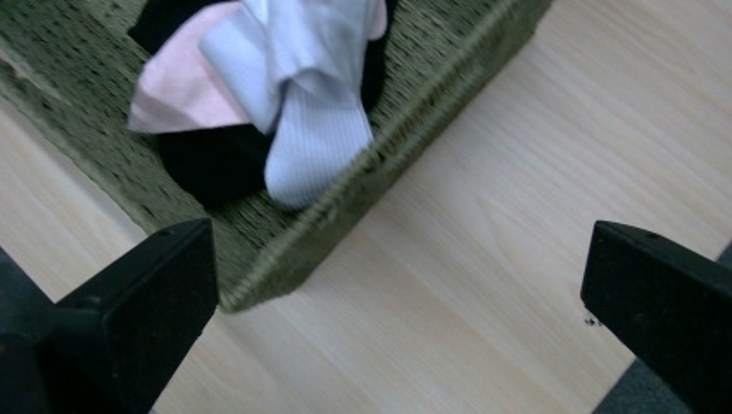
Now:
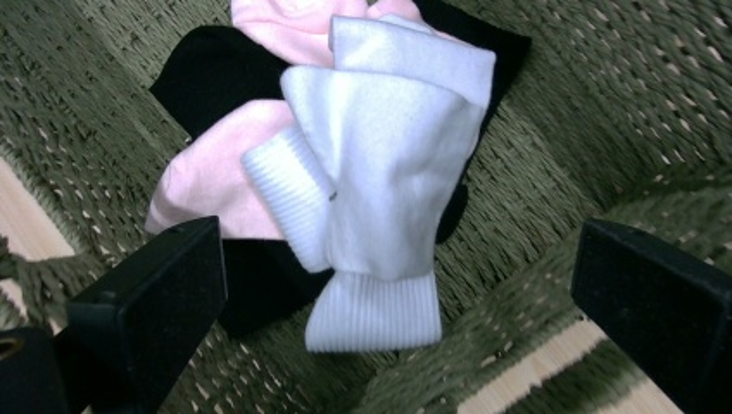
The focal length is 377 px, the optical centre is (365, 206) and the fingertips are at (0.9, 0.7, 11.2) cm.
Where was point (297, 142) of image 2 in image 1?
[239, 21]
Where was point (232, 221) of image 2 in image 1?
[199, 113]
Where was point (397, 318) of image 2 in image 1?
[337, 143]
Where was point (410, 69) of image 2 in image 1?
out of view
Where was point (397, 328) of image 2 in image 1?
[338, 151]
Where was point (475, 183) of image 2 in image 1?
[394, 61]
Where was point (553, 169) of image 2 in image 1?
[452, 38]
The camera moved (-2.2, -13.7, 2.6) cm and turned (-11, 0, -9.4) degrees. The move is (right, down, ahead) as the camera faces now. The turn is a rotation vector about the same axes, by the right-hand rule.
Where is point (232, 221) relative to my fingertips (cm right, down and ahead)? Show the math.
In image 1: (199, 113)
Lens distortion: small
Without the rotation = (199, 113) rotated by (11, 0, 9.4) degrees = (211, 3)
Disparity in y = 3 − 221 = -218 px
Pixels from centre = 3 − 206 = -203 px
Depth = (focal length × move down − pixels from centre × move ahead) ÷ disparity = (377 × (-13.7) − (-203) × 2.6) ÷ (-218) = (-5164.9 − (-527.8)) ÷ (-218) = -4637.1 ÷ (-218) = 21.3 cm
Right of the camera = (x − centre x) × depth ÷ focal length = (232 − 365) × 21.3 ÷ 377 = -7.5 cm
Down from the camera = (y − centre y) × depth ÷ focal length = (221 − 206) × 21.3 ÷ 377 = 0.8 cm
From the fingertips = (right, down, depth) − fingertips = (-7.5, 0.8, 21.3) − (0.9, 0.7, 11.2) = (-8.4, 0.1, 10.1) cm
Between the fingers? no
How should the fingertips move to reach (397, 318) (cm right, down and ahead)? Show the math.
In image 1: (337, 143)
Lens distortion: small
Without the rotation = (337, 143) rotated by (11, 0, 9.4) degrees = (353, 61)
Disparity in y = 61 − 318 = -257 px
Pixels from centre = 61 − 206 = -145 px
Depth = (focal length × move down − pixels from centre × move ahead) ÷ disparity = (377 × (-13.7) − (-145) × 2.6) ÷ (-257) = (-5164.9 − (-377)) ÷ (-257) = -4787.9 ÷ (-257) = 18.6 cm
Right of the camera = (x − centre x) × depth ÷ focal length = (397 − 365) × 18.6 ÷ 377 = 1.6 cm
Down from the camera = (y − centre y) × depth ÷ focal length = (318 − 206) × 18.6 ÷ 377 = 5.5 cm
From the fingertips = (right, down, depth) − fingertips = (1.6, 5.5, 18.6) − (0.9, 0.7, 11.2) = (0.7, 4.8, 7.4) cm
Between the fingers? no
